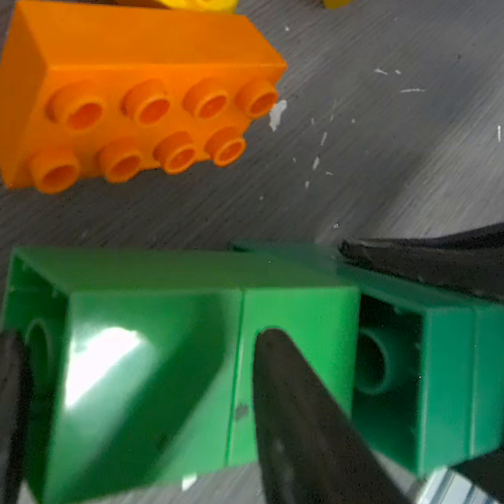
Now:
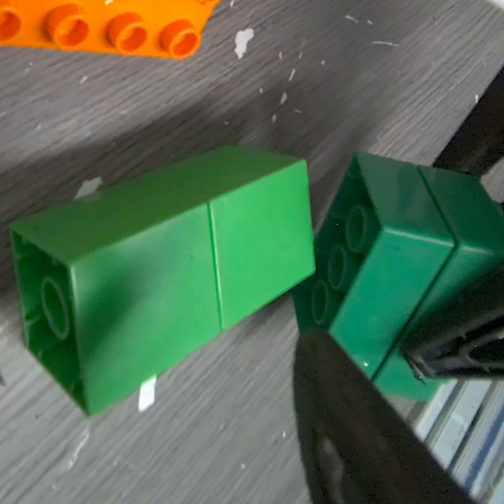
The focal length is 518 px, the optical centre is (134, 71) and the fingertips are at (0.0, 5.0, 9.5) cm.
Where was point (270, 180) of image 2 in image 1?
[314, 293]
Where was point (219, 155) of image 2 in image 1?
[259, 254]
